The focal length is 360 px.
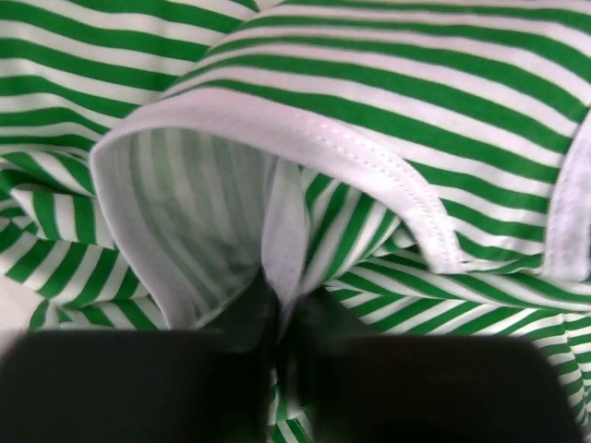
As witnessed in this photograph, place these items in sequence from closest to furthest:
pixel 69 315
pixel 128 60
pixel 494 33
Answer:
pixel 494 33 < pixel 128 60 < pixel 69 315

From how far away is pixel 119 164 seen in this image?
113mm

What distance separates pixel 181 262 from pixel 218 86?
0.067 m

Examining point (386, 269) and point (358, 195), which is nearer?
point (358, 195)

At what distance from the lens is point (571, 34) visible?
0.290 feet

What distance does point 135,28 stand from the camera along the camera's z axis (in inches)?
4.33

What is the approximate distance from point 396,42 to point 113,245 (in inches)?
4.81

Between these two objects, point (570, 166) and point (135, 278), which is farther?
point (135, 278)

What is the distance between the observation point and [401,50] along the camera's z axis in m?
0.089

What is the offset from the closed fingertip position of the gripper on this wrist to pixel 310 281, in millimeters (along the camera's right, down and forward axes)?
(6, -2, -42)

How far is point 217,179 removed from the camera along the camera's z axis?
0.399ft

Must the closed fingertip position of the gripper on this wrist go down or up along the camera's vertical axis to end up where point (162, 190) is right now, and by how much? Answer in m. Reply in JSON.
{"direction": "up", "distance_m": 0.031}

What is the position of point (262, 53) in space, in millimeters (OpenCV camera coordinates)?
(-9, -45, 93)

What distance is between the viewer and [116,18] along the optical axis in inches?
4.30

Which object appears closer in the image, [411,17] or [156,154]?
[411,17]

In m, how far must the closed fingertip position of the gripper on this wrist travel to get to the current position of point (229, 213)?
0.039

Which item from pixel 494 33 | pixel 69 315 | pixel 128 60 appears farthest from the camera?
pixel 69 315

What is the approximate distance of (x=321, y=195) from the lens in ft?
0.340

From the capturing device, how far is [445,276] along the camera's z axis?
12.6cm

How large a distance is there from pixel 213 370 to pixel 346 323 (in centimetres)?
4.4

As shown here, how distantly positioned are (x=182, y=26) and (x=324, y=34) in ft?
0.155

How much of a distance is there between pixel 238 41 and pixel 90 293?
112 mm

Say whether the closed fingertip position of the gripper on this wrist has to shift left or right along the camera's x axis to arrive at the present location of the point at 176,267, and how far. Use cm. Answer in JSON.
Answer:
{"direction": "left", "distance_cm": 4.2}

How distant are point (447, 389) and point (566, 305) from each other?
0.419 feet

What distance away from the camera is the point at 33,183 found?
0.439 feet

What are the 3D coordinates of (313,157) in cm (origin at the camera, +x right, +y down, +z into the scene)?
(0.4, -1.7, 9.0)

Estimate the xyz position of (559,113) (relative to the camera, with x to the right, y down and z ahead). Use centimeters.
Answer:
(7.0, -3.0, 9.6)
